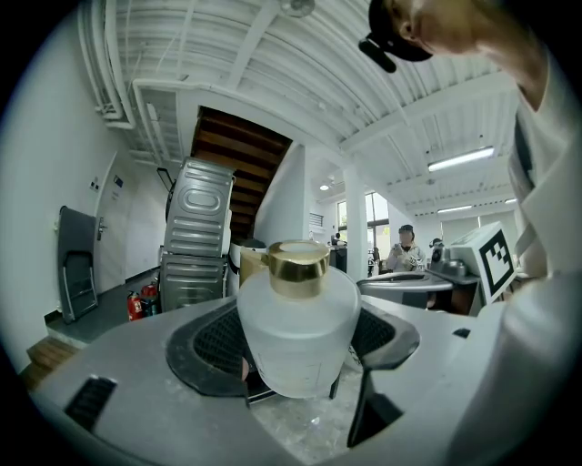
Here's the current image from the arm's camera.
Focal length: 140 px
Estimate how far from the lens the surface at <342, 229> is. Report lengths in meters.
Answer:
Around 6.957 meters.
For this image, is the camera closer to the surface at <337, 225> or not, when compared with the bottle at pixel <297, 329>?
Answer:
No.
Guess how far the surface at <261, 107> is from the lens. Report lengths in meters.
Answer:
Around 1.108 meters.
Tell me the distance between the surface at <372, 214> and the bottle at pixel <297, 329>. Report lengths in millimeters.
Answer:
Around 7871 millimeters.
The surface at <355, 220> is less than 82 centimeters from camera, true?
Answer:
No.
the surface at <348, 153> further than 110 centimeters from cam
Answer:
Yes.
